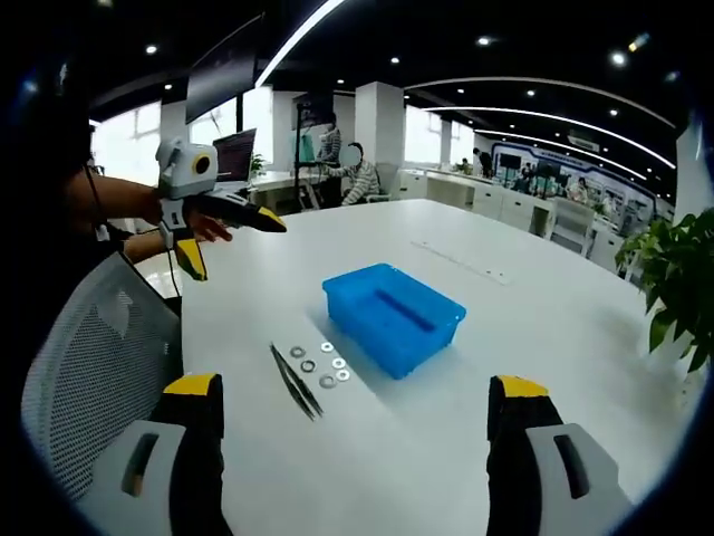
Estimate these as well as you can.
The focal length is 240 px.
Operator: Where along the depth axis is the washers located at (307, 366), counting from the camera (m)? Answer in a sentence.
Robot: Relative to the camera, the washers located at (307, 366) sit at a depth of 0.26 metres.
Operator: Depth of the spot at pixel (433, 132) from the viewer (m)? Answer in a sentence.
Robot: Relative to the camera, the spot at pixel (433, 132) sits at a depth of 4.87 metres.
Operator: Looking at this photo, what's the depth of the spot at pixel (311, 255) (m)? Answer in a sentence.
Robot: The spot at pixel (311, 255) is at a depth of 0.54 metres.
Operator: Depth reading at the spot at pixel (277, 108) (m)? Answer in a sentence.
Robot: In camera coordinates, the spot at pixel (277, 108) has a depth of 3.38 metres.
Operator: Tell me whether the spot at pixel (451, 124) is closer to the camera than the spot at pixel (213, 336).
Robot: No.
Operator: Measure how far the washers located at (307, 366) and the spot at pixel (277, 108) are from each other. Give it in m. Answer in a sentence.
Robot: The straight-line distance between the washers located at (307, 366) and the spot at pixel (277, 108) is 4.65 metres.
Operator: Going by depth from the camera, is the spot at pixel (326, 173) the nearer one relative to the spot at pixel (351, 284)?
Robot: No.
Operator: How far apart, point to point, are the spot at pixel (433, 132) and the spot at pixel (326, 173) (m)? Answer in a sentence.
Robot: Measured point to point, the spot at pixel (433, 132) and the spot at pixel (326, 173) are 4.23 metres apart.
